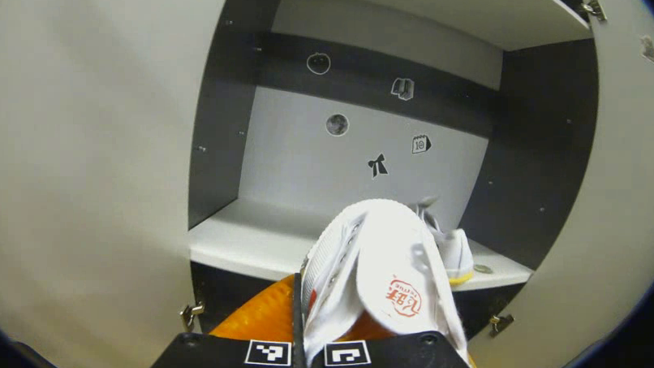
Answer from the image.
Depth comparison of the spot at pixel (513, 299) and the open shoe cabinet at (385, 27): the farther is the open shoe cabinet at (385, 27).
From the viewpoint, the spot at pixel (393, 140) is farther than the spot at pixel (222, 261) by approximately 0.182 metres.
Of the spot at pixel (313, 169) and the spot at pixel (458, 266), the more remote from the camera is the spot at pixel (313, 169).
